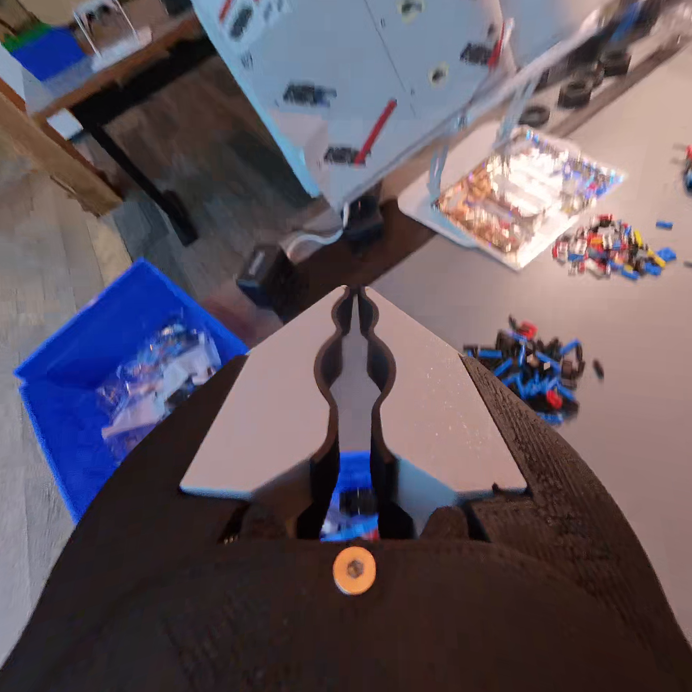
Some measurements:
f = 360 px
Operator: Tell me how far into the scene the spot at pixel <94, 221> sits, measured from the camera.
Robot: About 219.9 cm from the camera.
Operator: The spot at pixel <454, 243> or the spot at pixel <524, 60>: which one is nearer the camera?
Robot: It looks like the spot at pixel <524, 60> is nearer.
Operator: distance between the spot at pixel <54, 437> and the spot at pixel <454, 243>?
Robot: That's roughly 52.6 cm.
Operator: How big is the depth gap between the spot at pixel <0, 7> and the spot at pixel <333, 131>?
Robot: 197.3 cm farther.
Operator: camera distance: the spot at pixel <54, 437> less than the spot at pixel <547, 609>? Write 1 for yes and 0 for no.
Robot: 0
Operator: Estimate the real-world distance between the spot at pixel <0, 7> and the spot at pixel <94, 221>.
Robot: The distance is about 161.7 cm.
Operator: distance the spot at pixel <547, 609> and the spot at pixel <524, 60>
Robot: Best guess: 46.0 cm.
